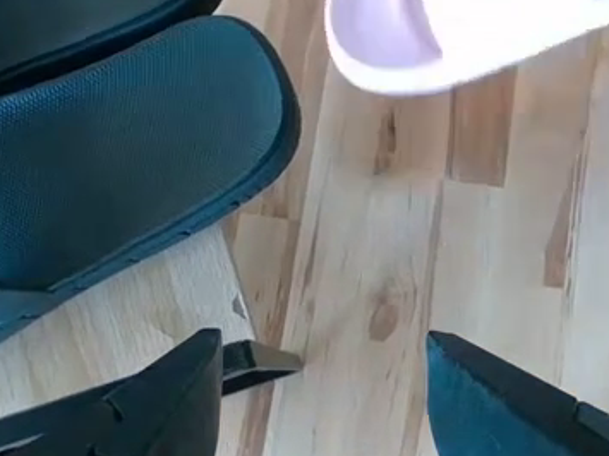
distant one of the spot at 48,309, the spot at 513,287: the spot at 513,287
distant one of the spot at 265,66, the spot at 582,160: the spot at 582,160
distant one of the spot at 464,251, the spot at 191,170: the spot at 464,251
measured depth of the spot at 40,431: 20.1 centimetres
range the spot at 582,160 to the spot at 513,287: 9.8 centimetres
